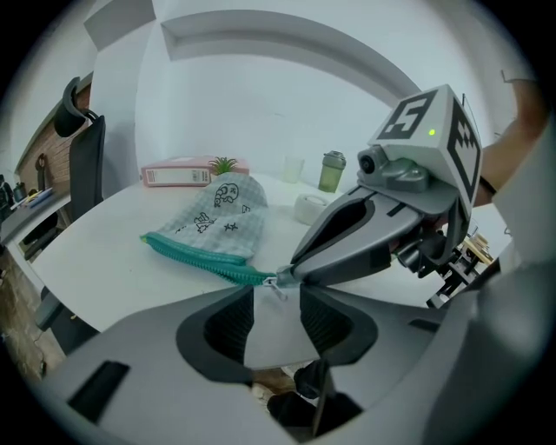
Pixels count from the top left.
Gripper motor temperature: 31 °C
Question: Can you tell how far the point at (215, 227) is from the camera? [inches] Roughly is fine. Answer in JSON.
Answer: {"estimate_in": 6}

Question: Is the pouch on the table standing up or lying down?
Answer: It is lying down on the table.

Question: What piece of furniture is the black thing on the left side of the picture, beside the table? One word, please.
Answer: Chair

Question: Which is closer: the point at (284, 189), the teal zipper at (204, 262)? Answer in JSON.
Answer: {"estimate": "teal zipper at (204, 262)"}

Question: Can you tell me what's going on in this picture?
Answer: Grippers are working at a zippered pouch with little cartoon drawings on a white table, with a few other items and a black chair in the background.

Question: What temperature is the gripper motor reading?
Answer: 31 °C

